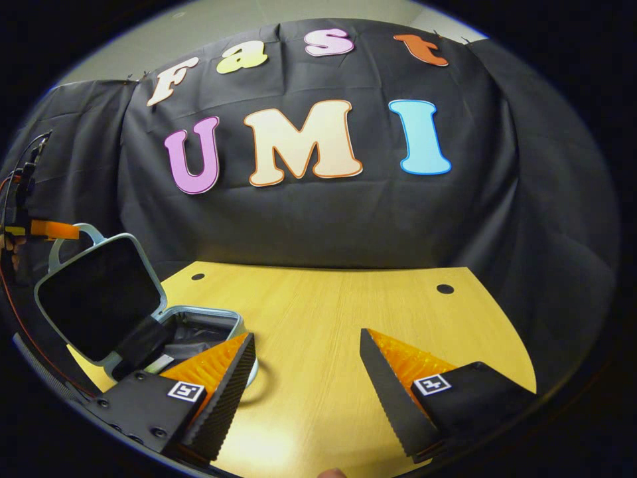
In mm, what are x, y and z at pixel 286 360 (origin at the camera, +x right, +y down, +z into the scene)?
(-61, 276, 356)

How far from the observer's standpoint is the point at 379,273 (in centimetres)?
68.6

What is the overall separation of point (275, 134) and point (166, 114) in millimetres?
593

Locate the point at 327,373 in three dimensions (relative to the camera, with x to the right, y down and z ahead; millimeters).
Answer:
(22, 285, 323)

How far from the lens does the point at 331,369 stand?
0.333 m

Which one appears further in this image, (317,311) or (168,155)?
(168,155)

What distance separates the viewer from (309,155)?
0.629 m

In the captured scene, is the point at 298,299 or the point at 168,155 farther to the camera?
the point at 168,155

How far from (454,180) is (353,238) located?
0.423m

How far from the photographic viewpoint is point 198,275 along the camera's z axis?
71.2 centimetres

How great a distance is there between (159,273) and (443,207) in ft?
4.168

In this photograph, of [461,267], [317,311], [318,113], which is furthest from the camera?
[461,267]

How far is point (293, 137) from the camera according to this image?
615mm

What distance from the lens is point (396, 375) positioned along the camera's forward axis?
82mm

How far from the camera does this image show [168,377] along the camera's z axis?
2.56 inches

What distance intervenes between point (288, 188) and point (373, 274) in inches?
16.65

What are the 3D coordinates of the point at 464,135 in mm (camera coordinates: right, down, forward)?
(519, -415, 526)

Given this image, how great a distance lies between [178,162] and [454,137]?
1.031 m

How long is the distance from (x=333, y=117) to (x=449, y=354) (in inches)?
31.27

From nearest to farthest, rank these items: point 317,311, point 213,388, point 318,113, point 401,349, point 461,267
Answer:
point 213,388 < point 401,349 < point 317,311 < point 318,113 < point 461,267

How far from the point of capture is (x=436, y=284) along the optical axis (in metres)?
0.579

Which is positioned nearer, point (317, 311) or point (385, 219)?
point (317, 311)

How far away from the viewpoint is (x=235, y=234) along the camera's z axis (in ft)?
2.424
